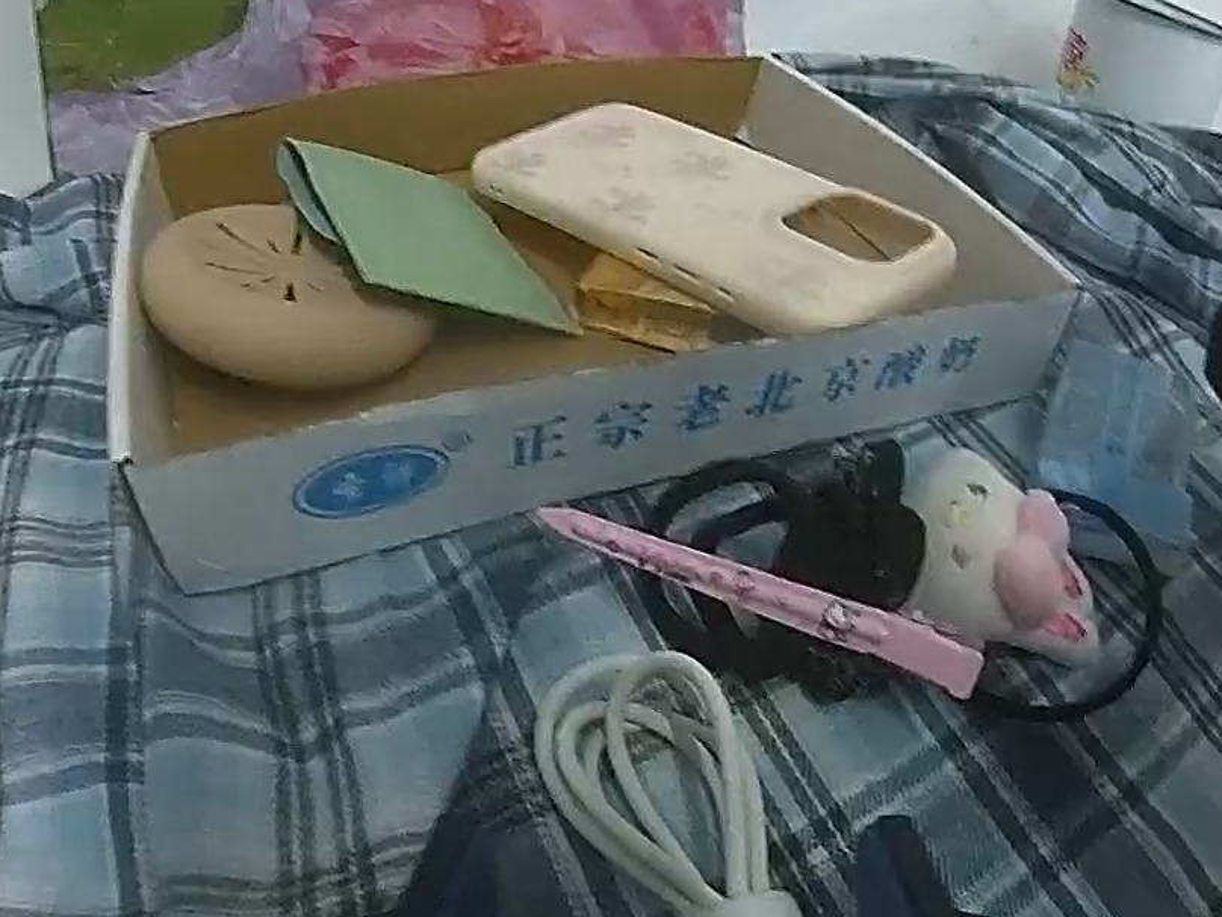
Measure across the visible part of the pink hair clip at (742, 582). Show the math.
Real size ≈ 8.3 cm
Edges: (554, 507), (980, 677)
Apparent size = sqrt((980 - 554)^2 + (677 - 507)^2) = 459 px
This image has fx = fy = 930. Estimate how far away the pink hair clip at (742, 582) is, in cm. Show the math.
Distance = focal length * real size / apparent size = 930 * 8.3 / 459 = 16.8 cm
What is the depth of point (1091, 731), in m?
0.177
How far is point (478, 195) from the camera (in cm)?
28.4
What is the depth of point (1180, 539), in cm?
18.9
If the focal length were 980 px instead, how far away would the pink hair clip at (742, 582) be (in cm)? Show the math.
Distance = focal length * real size / apparent size = 980 * 8.3 / 459 = 17.7 cm
